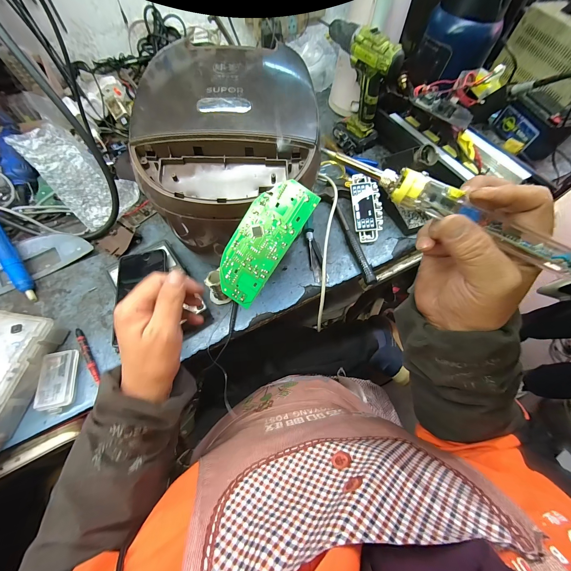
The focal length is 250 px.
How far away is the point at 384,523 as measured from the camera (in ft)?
0.53

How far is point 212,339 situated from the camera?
42.7cm

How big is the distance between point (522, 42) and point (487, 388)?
110.0 cm

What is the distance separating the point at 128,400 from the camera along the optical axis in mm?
241

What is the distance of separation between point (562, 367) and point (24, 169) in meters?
1.84

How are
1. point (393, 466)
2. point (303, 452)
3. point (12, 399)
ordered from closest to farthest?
point (393, 466), point (303, 452), point (12, 399)

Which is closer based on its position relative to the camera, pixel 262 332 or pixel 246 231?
pixel 246 231

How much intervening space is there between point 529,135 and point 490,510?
889 mm

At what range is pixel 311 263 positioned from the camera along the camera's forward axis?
0.51 meters

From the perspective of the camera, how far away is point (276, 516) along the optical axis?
18.5 centimetres

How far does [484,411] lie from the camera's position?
25.9 cm

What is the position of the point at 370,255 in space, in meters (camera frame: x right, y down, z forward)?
(0.178, -0.062, 0.524)

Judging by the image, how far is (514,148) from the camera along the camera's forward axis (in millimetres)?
658

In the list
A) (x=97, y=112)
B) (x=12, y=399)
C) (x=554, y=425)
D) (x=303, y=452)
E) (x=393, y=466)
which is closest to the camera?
(x=393, y=466)

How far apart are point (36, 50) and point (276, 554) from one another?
98.7cm

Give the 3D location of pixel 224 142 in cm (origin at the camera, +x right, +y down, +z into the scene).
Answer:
(-7.3, -17.4, 30.2)

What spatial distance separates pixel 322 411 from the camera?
33.3 cm

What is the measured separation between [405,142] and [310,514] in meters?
0.78

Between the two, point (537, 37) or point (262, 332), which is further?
point (537, 37)

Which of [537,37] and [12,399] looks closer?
[12,399]

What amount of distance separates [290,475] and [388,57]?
2.336 feet

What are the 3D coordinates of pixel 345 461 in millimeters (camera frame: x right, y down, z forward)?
(52, 153, 216)

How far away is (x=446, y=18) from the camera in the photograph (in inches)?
24.86
